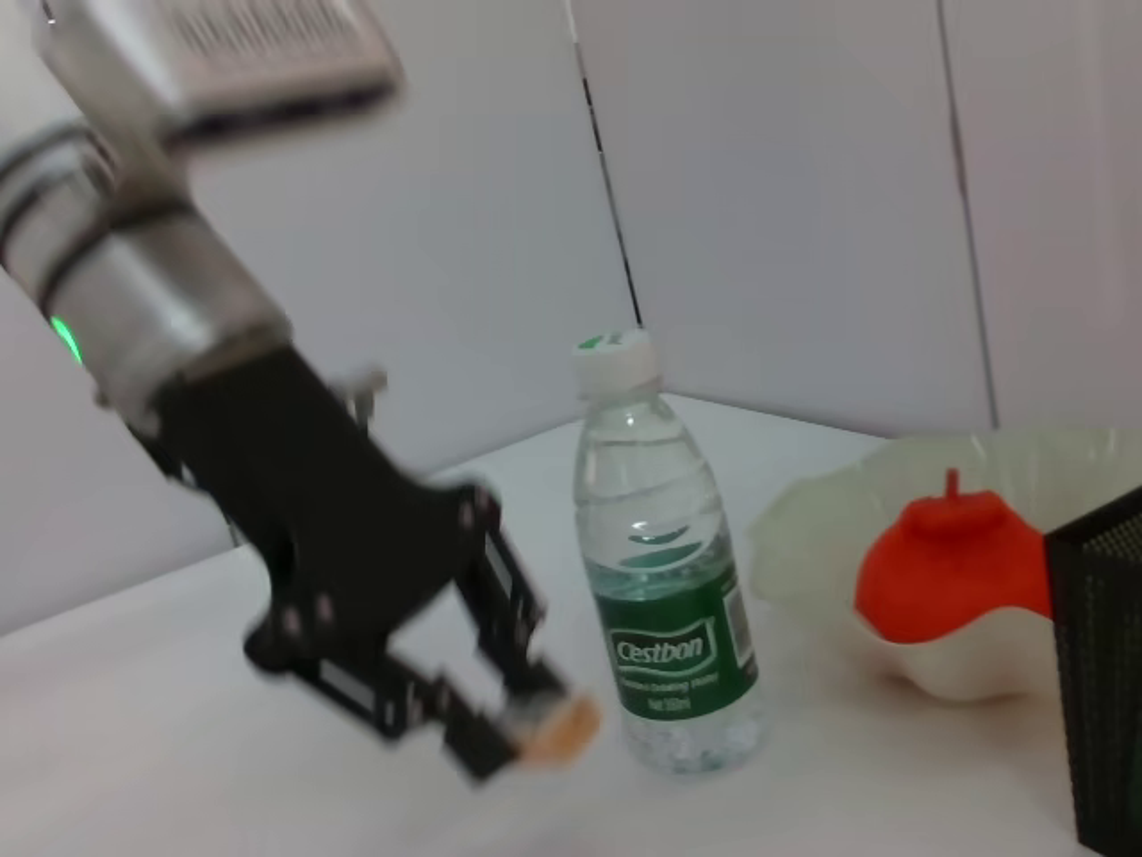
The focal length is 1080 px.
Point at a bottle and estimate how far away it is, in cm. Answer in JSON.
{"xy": [664, 591], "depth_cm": 41.5}
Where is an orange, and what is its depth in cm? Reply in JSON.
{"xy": [946, 554], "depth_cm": 44.8}
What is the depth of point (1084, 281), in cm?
60.0
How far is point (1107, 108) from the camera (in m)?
0.55
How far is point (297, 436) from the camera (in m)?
0.31
